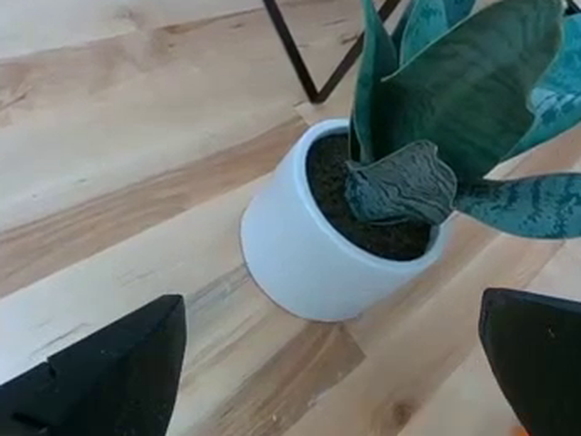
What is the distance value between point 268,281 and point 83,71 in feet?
0.55

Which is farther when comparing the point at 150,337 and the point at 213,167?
the point at 213,167

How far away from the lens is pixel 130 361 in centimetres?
8.0

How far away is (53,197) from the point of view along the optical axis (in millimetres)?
278

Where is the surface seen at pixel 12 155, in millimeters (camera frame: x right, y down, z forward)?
(-144, -32, 279)

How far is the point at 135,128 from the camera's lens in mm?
321

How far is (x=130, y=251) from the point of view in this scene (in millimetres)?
284

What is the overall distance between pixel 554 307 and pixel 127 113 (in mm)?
287

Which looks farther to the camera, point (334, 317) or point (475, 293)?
point (475, 293)

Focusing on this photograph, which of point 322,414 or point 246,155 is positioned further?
point 246,155

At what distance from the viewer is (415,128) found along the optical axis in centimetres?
20.1

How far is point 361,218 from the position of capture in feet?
0.90

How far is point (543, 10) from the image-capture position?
4.49 inches

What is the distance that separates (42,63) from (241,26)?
154mm

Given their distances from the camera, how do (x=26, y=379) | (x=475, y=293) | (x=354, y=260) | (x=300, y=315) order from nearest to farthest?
(x=26, y=379) < (x=354, y=260) < (x=300, y=315) < (x=475, y=293)

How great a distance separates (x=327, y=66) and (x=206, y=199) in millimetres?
175

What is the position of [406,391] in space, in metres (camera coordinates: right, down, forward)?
(0.068, 0.102, 0.323)

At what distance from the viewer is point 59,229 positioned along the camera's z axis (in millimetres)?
272

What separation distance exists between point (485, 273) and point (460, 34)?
29.9 centimetres

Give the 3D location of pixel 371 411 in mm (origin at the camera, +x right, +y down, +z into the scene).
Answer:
(45, 108, 305)

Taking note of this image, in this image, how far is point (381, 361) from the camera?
0.33m

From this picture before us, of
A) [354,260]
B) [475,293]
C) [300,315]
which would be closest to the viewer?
[354,260]

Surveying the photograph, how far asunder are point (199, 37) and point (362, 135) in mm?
202
